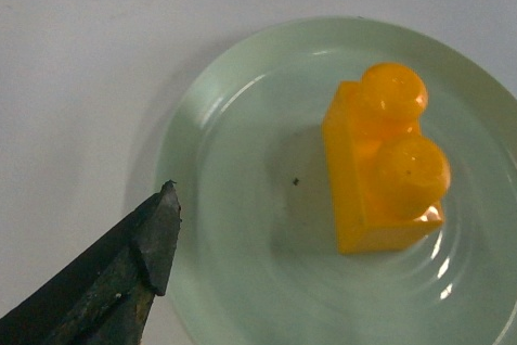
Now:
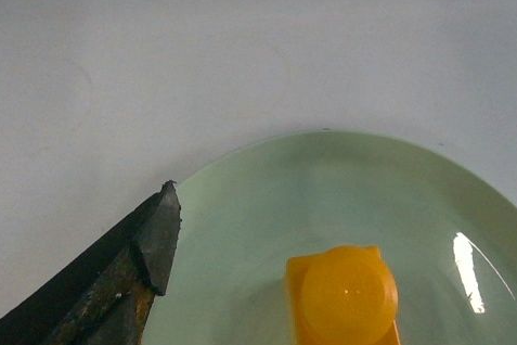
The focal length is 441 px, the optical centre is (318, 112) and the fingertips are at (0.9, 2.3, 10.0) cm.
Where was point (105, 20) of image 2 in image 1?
out of view
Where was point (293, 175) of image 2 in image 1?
[329, 53]
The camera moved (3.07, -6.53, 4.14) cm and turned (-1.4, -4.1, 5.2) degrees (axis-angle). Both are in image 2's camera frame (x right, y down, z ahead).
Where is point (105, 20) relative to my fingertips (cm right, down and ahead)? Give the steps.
Match in image 1: out of view, so can't triangulate
Depth by eye ≈ 24.5 cm
Right of the camera = (x - centre x) * depth / focal length = (105 - 318) * 24.5 / 441 = -11.8 cm
Down from the camera = (y - centre y) * depth / focal length = (20 - 112) * 24.5 / 441 = -5.1 cm
Offset = (right, down, depth) - fingertips = (-11.8, -5.1, 24.5) - (0.9, 2.3, 10.0) = (-12.7, -7.4, 14.5) cm
Between the fingers? no
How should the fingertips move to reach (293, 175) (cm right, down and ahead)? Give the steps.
Match in image 1: (329, 53)
Lens distortion: small
Without the rotation = (329, 53) rotated by (1.4, 4.1, -5.2) degrees = (355, 40)
Shift in y = 40 - 175 = -135 px
Pixels from centre = 40 - 112 = -72 px
Depth = (focal length * move down - pixels from centre * move ahead) / shift = (441 * (-6.53) - (-72) * 4.14) / (-135) = (-2879.73 - (-298.08)) / (-135) = -2581.65 / (-135) = 19.1 cm
Right of the camera = (x - centre x) * depth / focal length = (293 - 318) * 19.1 / 441 = -1.1 cm
Down from the camera = (y - centre y) * depth / focal length = (175 - 112) * 19.1 / 441 = 2.7 cm
Offset = (right, down, depth) - fingertips = (-1.1, 2.7, 19.1) - (0.9, 2.3, 10.0) = (-2.0, 0.4, 9.1) cm
Between the fingers? no
